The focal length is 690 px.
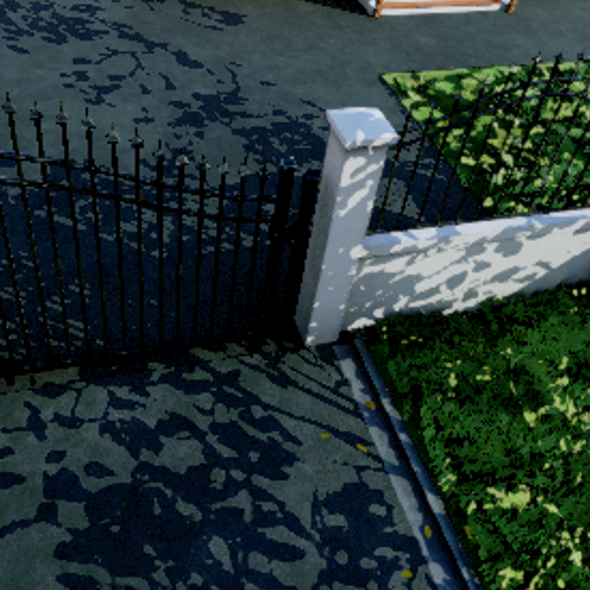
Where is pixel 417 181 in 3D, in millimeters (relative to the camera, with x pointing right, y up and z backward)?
(1582, 1548, -9084)

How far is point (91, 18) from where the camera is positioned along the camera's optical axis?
11.2 m

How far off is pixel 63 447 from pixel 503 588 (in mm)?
3587

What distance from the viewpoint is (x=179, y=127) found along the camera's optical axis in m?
9.25

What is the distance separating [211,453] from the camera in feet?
19.6

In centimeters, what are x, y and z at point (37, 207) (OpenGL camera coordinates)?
(-304, 106, -780)

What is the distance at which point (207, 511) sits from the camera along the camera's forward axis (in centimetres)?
564

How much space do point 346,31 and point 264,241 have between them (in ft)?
19.3

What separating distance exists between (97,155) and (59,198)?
96cm

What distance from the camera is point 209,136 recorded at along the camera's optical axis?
30.2 ft

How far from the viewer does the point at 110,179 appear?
8.31m

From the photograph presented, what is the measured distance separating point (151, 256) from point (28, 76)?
429 centimetres

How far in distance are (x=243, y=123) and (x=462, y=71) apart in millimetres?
4220

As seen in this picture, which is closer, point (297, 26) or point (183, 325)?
point (183, 325)

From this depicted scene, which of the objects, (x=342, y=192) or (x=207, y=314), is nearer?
(x=342, y=192)

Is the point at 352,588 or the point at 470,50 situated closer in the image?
the point at 352,588

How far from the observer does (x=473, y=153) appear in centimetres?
957

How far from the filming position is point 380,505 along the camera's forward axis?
5923 millimetres

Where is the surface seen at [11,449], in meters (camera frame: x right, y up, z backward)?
(-2.37, -1.25, -5.73)

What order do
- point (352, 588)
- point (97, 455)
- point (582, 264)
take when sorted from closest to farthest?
point (352, 588)
point (97, 455)
point (582, 264)

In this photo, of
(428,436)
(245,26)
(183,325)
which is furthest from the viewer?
(245,26)

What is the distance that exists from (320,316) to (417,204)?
9.18ft

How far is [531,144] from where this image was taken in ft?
32.4
